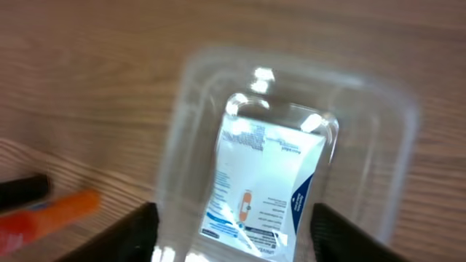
[INFO] distance, fingertips to the orange tube at (28, 225): 0.189 m
[INFO] distance, fingertips to the container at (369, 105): 0.184 m
